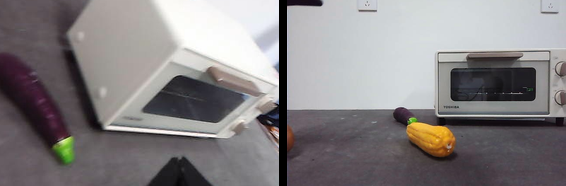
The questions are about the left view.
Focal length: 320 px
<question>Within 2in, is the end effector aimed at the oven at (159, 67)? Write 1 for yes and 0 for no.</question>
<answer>1</answer>
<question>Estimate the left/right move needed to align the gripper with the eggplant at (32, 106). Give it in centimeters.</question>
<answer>18.2cm to the left</answer>
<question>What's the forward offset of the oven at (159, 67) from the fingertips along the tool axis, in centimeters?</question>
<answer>28.9cm</answer>
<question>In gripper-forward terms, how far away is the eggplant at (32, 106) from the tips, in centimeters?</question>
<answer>26.8cm</answer>
